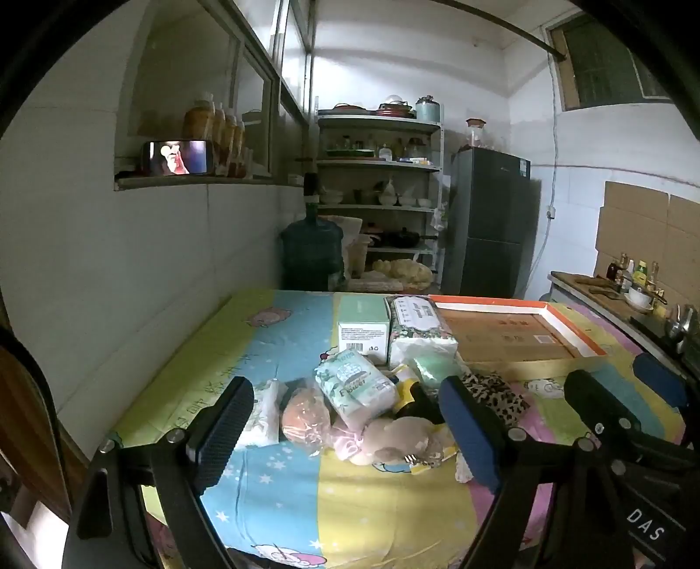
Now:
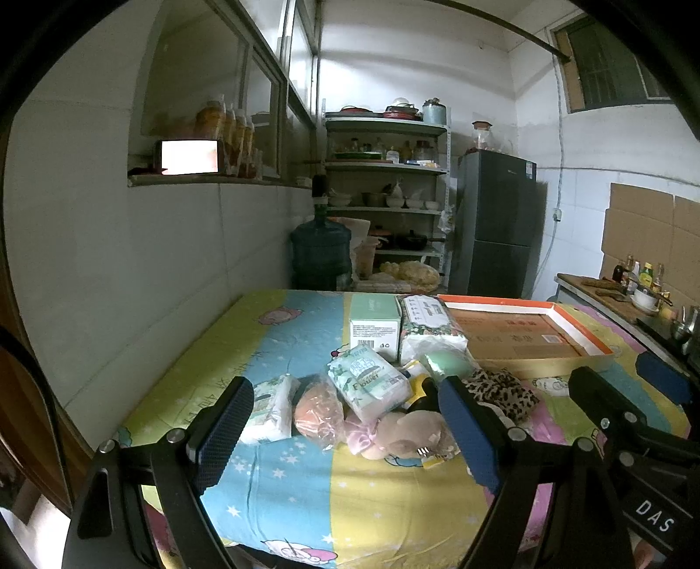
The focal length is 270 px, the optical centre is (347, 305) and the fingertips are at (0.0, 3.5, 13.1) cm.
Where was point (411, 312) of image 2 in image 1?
[401, 314]
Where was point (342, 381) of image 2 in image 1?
[329, 387]
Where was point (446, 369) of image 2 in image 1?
[435, 373]
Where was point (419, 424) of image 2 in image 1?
[405, 431]
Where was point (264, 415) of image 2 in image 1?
[251, 421]
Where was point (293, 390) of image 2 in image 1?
[280, 395]
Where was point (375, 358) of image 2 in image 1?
[362, 363]
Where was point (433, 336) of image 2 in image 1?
[423, 339]
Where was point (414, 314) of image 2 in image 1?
[404, 317]
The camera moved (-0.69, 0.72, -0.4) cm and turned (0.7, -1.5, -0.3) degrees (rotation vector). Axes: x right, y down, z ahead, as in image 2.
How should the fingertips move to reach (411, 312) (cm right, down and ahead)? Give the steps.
Same point in image 1: (401, 314)
Lens distortion: small
With the camera's turn undone = (401, 314) rotated by (-0.7, 1.5, 0.3) degrees = (408, 318)
Shift in y = 318 - 312 = 6 px, too small to triangulate
Depth by eye ~ 37.6 cm
Right of the camera ~ 9.1 cm
Down from the camera ~ 0.9 cm
Offset = (right, down, depth) - fingertips = (9.1, 0.9, 37.6) - (0.0, 3.5, 13.1) = (9.1, -2.6, 24.5) cm
Between the fingers? no
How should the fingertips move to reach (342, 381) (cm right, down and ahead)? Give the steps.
Same point in image 1: (329, 387)
Lens distortion: small
With the camera's turn undone = (329, 387) rotated by (-0.7, 1.5, 0.3) degrees = (336, 390)
Shift in y = 390 - 381 = 9 px, too small to triangulate
Depth by eye ~ 24.6 cm
Right of the camera ~ -0.5 cm
Down from the camera ~ 7.1 cm
Offset = (right, down, depth) - fingertips = (-0.5, 7.1, 24.6) - (0.0, 3.5, 13.1) = (-0.5, 3.6, 11.5) cm
Between the fingers? no
